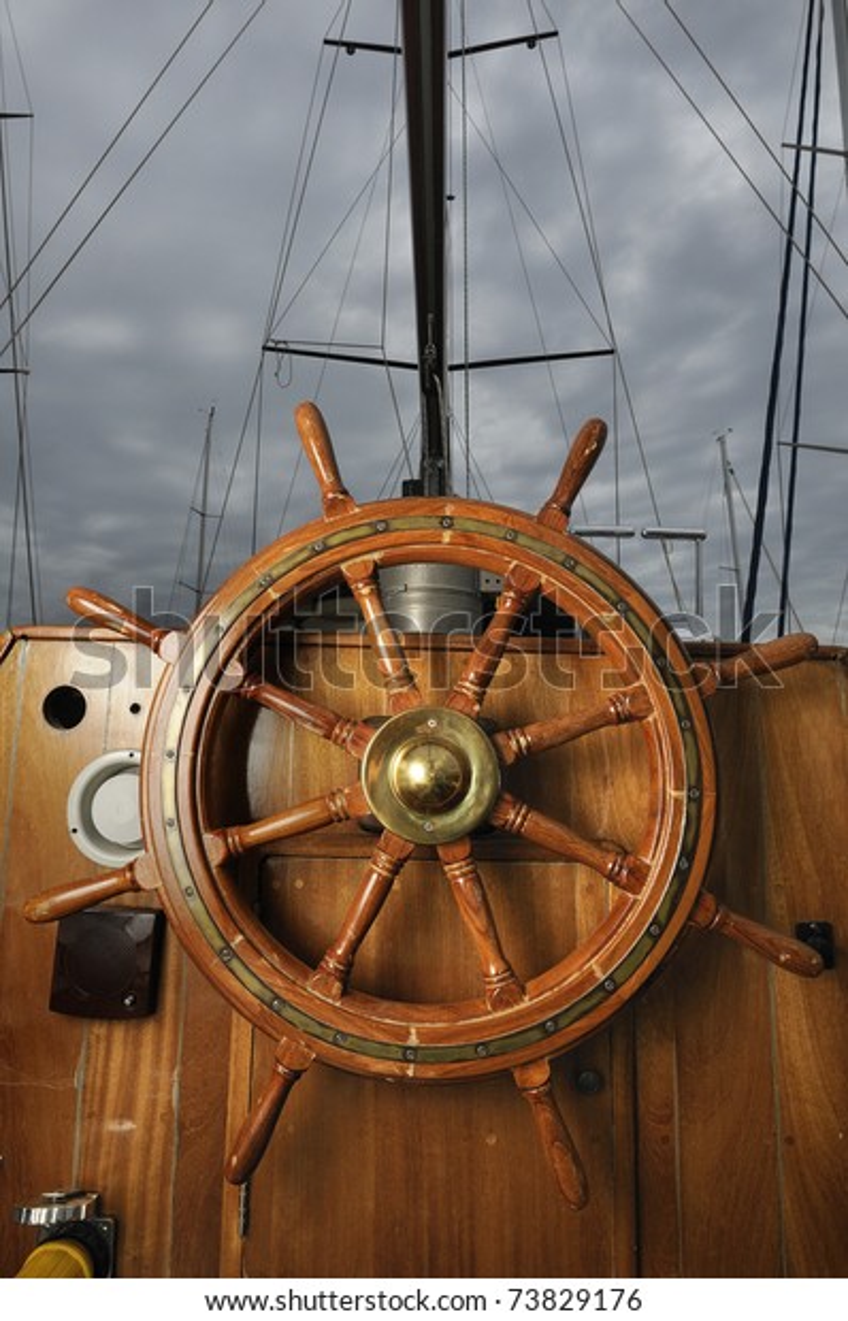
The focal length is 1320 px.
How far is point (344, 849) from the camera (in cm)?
151.4
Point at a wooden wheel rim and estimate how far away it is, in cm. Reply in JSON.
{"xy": [425, 1023], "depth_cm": 130.0}
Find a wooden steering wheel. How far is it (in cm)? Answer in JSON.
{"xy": [431, 795], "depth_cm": 130.1}
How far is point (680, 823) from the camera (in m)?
1.333
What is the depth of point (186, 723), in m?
1.360
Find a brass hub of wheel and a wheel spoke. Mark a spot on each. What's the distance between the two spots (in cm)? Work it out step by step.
Brass hub of wheel: pixel (431, 774), depth ≈ 130.2 cm
Wheel spoke: pixel (480, 925), depth ≈ 131.8 cm
Offset across the image ≈ 16.0 cm
Depth offset = 131.8 - 130.2 = 1.6 cm
Total distance = √(offset across the image² + depth offset²) = √(16.0² + 1.6²) = 16.1 cm
